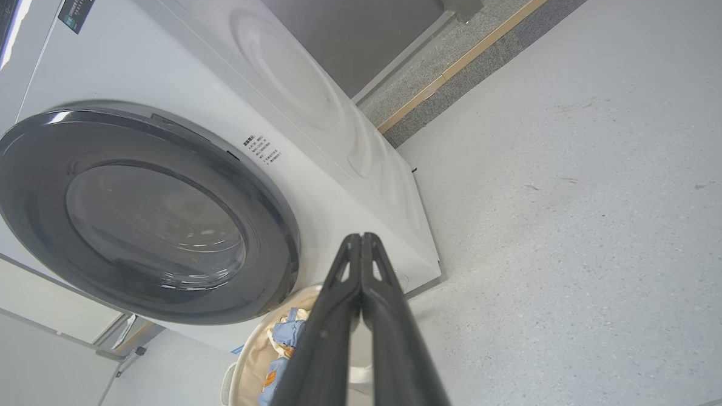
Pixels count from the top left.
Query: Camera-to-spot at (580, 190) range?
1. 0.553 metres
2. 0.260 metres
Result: 1
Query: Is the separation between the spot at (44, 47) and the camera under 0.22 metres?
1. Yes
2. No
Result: 2
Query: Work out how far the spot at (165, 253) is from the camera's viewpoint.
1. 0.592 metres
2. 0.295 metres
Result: 1
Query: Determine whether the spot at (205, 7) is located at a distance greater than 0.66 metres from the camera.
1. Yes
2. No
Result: 2
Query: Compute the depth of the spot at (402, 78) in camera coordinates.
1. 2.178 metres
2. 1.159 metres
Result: 2
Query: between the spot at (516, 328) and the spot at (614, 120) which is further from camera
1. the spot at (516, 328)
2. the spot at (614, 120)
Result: 2
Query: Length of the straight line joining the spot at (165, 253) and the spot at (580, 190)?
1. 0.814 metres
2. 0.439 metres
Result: 1
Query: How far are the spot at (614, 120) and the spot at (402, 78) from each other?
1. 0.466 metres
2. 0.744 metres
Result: 2
